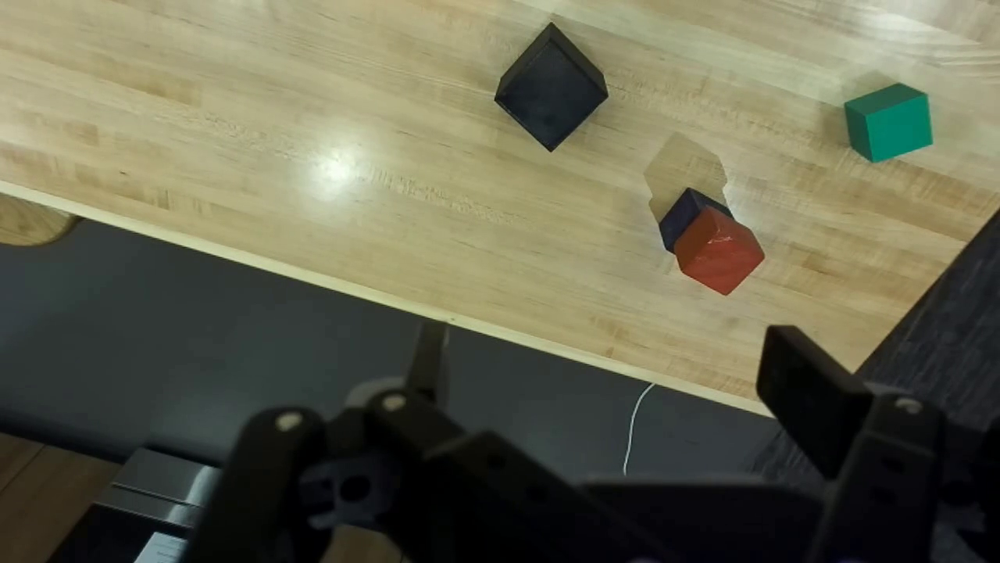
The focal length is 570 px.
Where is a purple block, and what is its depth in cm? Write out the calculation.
Position in the image: (692, 202)
Edges: (660, 231), (713, 200)
Apparent size = sqrt((713 - 660)**2 + (231 - 200)**2) = 61 px
True size ~ 5.7 cm
Depth = focal length * true size / apparent size = 570 * 5.7 / 61 = 53.3 cm
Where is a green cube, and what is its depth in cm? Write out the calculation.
Position in the image: (891, 112)
Edges: (878, 90), (900, 154)
Apparent size = sqrt((900 - 878)**2 + (154 - 90)**2) = 68 px
True size ~ 5.8 cm
Depth = focal length * true size / apparent size = 570 * 5.8 / 68 = 48.6 cm
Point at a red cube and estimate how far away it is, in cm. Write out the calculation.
Position in the image: (716, 249)
Edges: (688, 227), (746, 276)
Apparent size = sqrt((746 - 688)**2 + (276 - 227)**2) = 76 px
True size ~ 6.5 cm
Depth = focal length * true size / apparent size = 570 * 6.5 / 76 = 48.8 cm
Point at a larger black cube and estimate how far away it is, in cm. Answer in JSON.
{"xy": [553, 88], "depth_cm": 45.7}
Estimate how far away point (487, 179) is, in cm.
58.0
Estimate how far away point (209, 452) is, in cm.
235.8
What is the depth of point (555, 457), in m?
2.088
